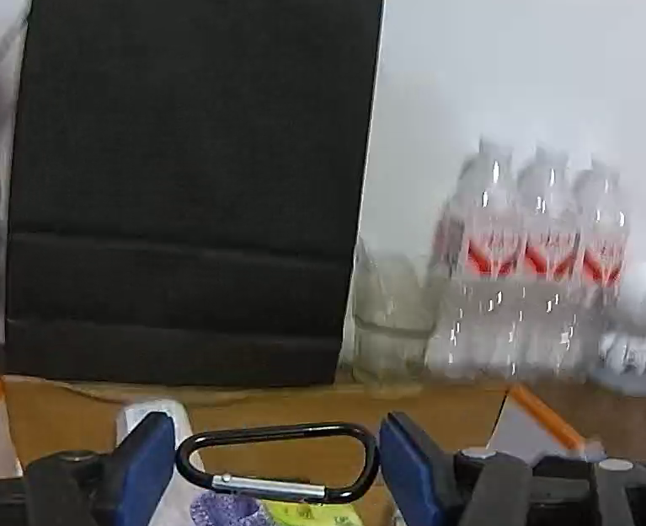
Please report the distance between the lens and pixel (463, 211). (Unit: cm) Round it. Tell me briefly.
Roughly 55 centimetres from the viewpoint.

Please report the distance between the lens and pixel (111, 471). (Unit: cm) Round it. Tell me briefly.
Roughly 10 centimetres from the viewpoint.

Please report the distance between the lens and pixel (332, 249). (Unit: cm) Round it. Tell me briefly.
Roughly 45 centimetres from the viewpoint.

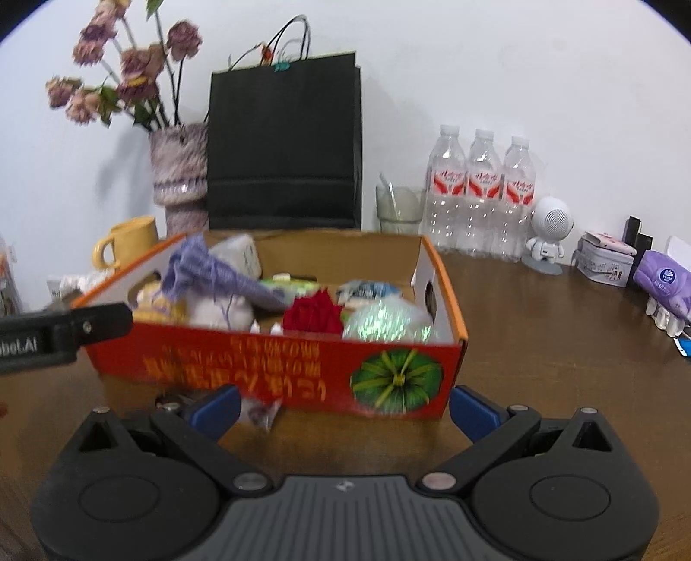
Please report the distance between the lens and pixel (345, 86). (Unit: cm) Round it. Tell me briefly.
Roughly 37 centimetres from the viewpoint.

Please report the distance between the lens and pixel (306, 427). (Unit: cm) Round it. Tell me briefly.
Roughly 21 centimetres from the viewpoint.

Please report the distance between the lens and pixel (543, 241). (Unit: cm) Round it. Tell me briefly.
Roughly 49 centimetres from the viewpoint.

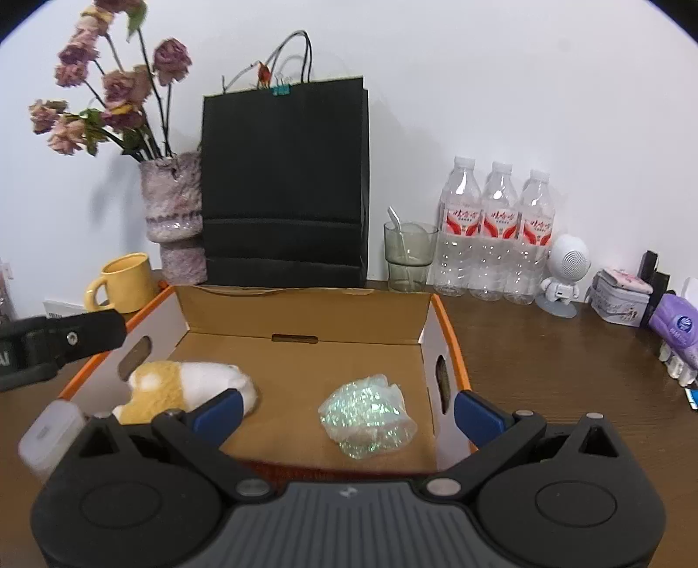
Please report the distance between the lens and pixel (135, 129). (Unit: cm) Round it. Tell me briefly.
Roughly 37 centimetres from the viewpoint.

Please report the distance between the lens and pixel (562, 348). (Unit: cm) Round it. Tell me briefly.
Roughly 39 centimetres from the viewpoint.

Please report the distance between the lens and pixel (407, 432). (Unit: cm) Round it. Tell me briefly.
Roughly 22 centimetres from the viewpoint.

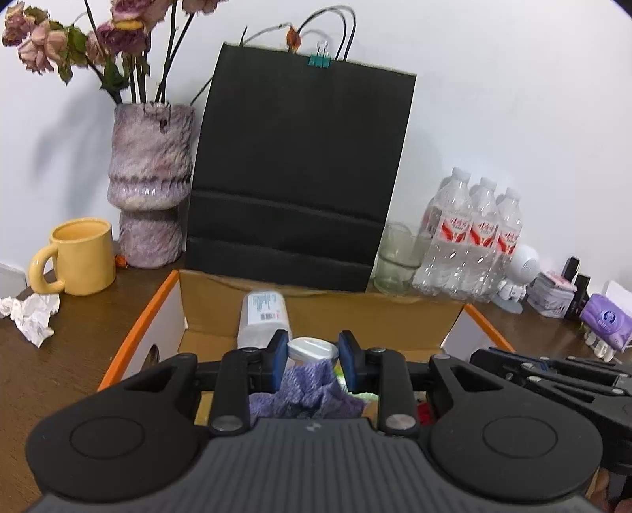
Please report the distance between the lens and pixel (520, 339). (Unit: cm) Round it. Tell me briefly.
Roughly 40 centimetres from the viewpoint.

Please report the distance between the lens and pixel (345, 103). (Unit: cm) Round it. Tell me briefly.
Roughly 32 centimetres from the viewpoint.

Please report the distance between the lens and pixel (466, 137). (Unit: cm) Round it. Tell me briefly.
Roughly 43 centimetres from the viewpoint.

